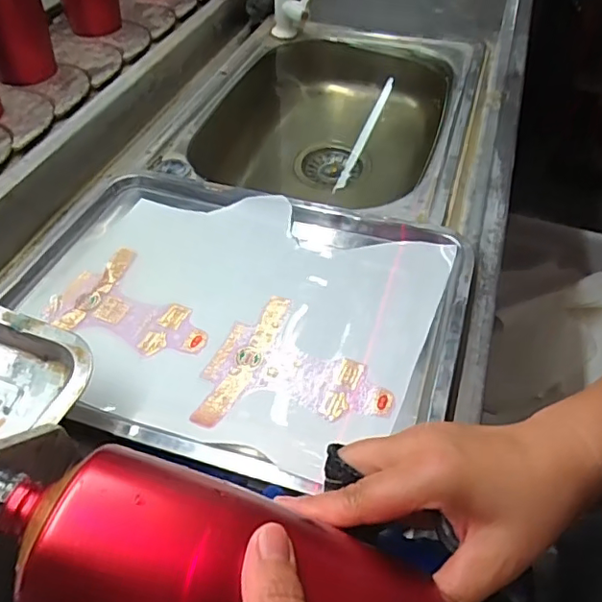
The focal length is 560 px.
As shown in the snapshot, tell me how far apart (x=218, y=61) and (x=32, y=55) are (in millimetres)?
278

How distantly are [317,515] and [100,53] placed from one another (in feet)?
2.436

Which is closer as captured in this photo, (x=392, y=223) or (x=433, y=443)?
(x=433, y=443)

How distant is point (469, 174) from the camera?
0.611m

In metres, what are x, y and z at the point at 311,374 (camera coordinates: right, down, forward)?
(0.008, 0.057, 0.430)

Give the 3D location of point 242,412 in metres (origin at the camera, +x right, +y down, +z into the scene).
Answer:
(-0.042, 0.080, 0.405)

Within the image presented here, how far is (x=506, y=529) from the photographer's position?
0.260 m

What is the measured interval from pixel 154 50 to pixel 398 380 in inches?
23.64

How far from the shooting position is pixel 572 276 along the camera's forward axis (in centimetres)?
126.6

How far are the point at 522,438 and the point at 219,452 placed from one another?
19.0 cm

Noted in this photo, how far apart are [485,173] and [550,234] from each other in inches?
29.54

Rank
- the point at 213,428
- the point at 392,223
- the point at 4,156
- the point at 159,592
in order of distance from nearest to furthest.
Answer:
the point at 159,592 < the point at 213,428 < the point at 392,223 < the point at 4,156

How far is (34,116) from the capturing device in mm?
661

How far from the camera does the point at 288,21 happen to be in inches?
33.44

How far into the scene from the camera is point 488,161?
0.626 m

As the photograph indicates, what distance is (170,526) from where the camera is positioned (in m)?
0.245

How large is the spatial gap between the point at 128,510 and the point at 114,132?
55.0 centimetres

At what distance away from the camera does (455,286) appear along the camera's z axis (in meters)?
0.475

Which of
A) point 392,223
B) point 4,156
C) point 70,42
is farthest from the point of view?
point 70,42

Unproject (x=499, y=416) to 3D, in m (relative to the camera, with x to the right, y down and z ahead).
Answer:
(0.345, 0.200, 0.967)

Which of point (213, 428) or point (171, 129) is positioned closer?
point (213, 428)

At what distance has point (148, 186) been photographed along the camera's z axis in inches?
23.26
